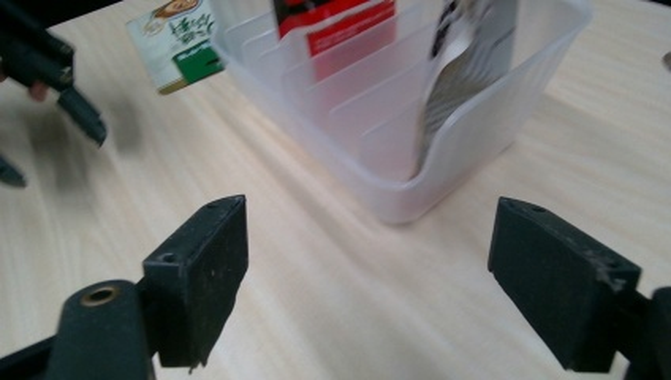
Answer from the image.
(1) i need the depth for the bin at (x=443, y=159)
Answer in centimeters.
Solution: Roughly 17.1cm.
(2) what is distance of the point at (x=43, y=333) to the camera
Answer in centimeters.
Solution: Roughly 19.3cm.
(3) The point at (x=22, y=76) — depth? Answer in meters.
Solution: Roughly 0.233m.
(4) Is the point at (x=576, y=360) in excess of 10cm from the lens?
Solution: No.
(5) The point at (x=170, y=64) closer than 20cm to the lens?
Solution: No.
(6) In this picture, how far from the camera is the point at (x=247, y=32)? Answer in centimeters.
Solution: Roughly 26.1cm.
